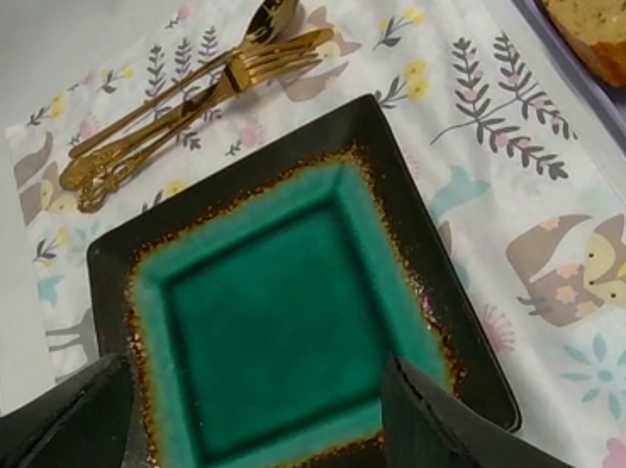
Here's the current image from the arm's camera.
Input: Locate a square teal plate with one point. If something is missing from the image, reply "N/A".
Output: x=284, y=323
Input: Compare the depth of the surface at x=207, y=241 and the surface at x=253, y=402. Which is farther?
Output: The surface at x=207, y=241, I'd say.
